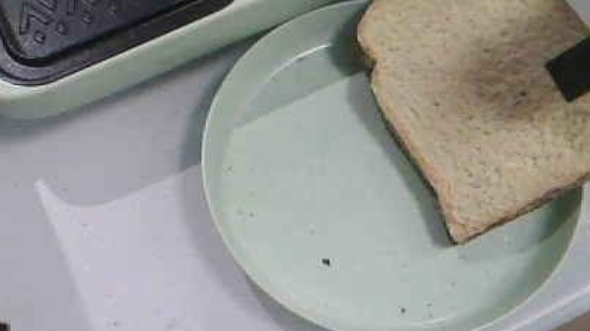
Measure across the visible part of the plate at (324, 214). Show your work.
Actual span ≈ 17.9 cm
Edges: (230, 72), (506, 314)
Span in pixels = sqrt((506 - 230)^2 + (314 - 72)^2) = 367 px
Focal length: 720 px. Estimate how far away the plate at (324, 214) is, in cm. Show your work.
Depth = focal length * actual span / span in pixels = 720 * 17.9 / 367 = 35.1 cm
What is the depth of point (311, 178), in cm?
37.2
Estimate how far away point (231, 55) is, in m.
0.405
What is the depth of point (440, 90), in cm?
36.5
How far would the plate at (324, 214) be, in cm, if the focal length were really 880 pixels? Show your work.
Depth = focal length * actual span / span in pixels = 880 * 17.9 / 367 = 42.9 cm
